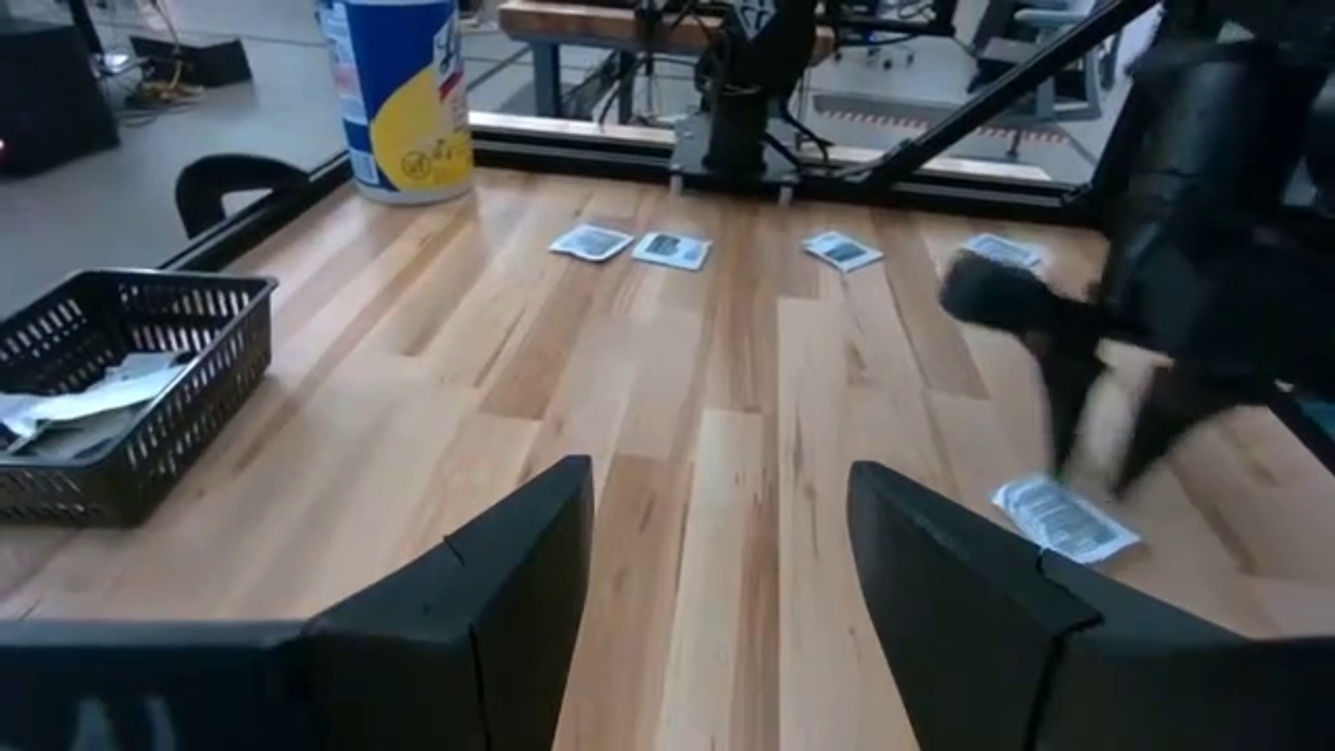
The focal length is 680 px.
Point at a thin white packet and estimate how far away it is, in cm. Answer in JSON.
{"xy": [591, 243], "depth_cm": 56.7}
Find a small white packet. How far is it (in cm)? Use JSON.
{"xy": [1058, 520], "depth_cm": 34.0}
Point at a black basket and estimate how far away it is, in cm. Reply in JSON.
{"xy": [113, 313], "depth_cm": 38.9}
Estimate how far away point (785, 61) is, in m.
0.605
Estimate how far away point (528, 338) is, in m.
0.447
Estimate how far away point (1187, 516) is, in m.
0.349
